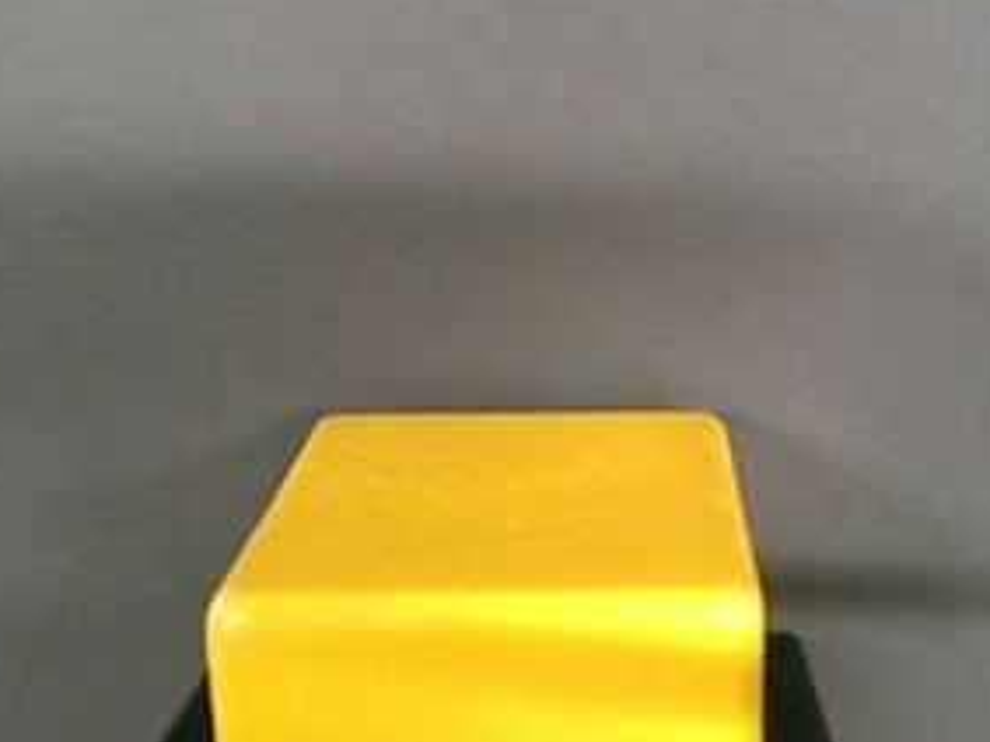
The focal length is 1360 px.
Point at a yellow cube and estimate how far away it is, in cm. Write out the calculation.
Position in the image: (488, 621)
Edge pixels: (218, 733), (760, 733)
Apparent span = 760 − 218 = 542 px
Physical span ≈ 4.8 cm
Distance from the camera = focal length × physical span / apparent span = 1360 × 4.8 / 542 = 12.0 cm
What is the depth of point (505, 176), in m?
0.168
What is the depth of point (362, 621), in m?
0.118
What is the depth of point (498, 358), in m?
0.172
